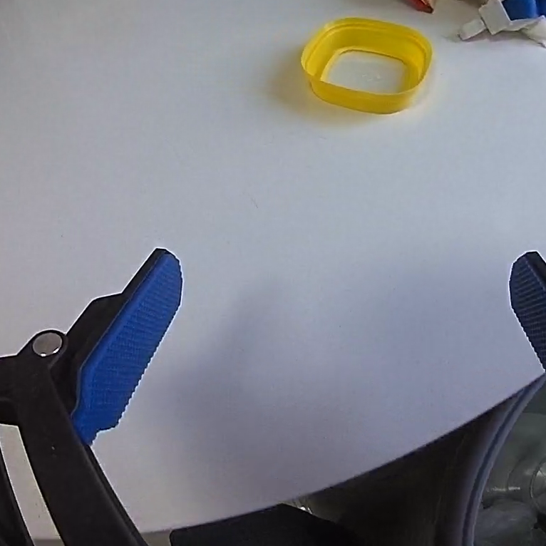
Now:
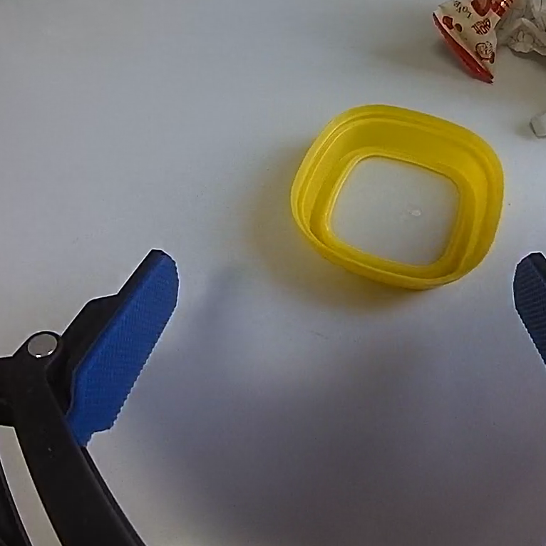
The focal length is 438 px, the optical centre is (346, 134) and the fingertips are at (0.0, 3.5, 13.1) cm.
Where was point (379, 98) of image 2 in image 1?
[352, 14]
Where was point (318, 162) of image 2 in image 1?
[316, 47]
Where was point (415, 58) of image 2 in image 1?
[377, 1]
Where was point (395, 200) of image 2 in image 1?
[365, 71]
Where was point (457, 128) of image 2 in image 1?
[403, 28]
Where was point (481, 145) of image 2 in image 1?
[419, 36]
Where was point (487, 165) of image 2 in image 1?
[423, 47]
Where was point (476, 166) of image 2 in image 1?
[416, 49]
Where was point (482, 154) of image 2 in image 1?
[419, 42]
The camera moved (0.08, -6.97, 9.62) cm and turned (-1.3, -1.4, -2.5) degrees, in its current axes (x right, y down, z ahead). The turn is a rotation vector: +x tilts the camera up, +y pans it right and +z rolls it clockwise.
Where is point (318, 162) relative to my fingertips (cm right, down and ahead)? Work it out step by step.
In image 1: (316, 47)
Lens distortion: small
Without the rotation = (316, 47) rotated by (1.3, 1.4, 2.5) degrees = (331, 36)
Shift in y = 36 - 162 = -126 px
Pixels from centre = 36 - 134 = -98 px
Depth = (focal length × move down - pixels from centre × move ahead) / shift = (438 × (-6.97) - (-98) × 9.62) / (-126) = (-3052.86 - (-942.76)) / (-126) = -2110.1 / (-126) = 16.7 cm
Right of the camera = (x - centre x) × depth / focal length = (318 - 346) × 16.7 / 438 = -1.1 cm
Down from the camera = (y - centre y) × depth / focal length = (162 - 134) × 16.7 / 438 = 1.1 cm
From the fingertips = (right, down, depth) - fingertips = (-1.1, 1.1, 16.7) - (0.0, 3.5, 13.1) = (-1.1, -2.4, 3.6) cm
Would the fingertips close on that exact spot? no
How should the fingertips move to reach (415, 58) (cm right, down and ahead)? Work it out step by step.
In image 1: (377, 1)
Lens distortion: too large to triangulate
Depth by eye ≈ 23.2 cm
Right of the camera = (x - centre x) × depth / focal length = (415 - 346) × 23.2 / 438 = 3.7 cm
Down from the camera = (y - centre y) × depth / focal length = (58 - 134) × 23.2 / 438 = -4.0 cm
From the fingertips = (right, down, depth) - fingertips = (3.7, -4.0, 23.2) - (0.0, 3.5, 13.1) = (3.7, -7.5, 10.1) cm
Would the fingertips close on that exact spot? no
